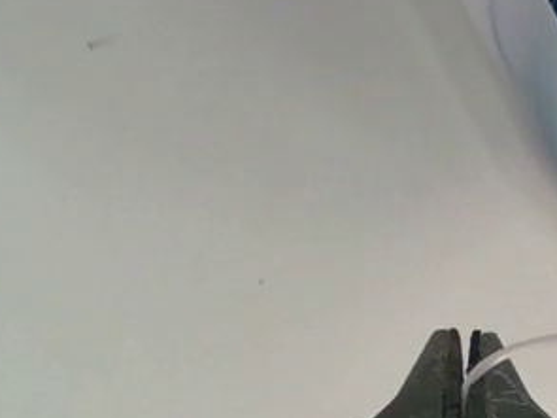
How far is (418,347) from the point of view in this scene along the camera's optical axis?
1.170 feet

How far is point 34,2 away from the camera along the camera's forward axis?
0.35 metres

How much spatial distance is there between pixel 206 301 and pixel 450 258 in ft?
0.36

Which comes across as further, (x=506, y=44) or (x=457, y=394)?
(x=506, y=44)

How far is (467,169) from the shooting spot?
37.7 centimetres

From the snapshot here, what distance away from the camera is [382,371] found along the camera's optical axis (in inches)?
13.84

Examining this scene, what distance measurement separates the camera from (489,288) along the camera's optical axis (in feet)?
1.21

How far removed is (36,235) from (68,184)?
23mm

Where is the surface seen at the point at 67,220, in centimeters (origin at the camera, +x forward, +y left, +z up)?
(33.7, 7.7, -0.5)

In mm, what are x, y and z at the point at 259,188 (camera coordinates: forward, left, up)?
(355, 6, 9)

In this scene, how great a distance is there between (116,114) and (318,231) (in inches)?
3.65

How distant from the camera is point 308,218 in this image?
0.36 metres

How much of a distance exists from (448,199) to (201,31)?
13.0cm

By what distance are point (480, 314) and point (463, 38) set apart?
0.13m

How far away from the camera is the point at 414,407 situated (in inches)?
4.02

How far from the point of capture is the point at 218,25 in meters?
0.36

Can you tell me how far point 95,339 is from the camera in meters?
0.33

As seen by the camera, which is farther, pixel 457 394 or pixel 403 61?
pixel 403 61

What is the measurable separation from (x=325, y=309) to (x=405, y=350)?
40 millimetres

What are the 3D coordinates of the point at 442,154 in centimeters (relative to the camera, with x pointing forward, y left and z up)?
(37.6, -7.7, 2.6)
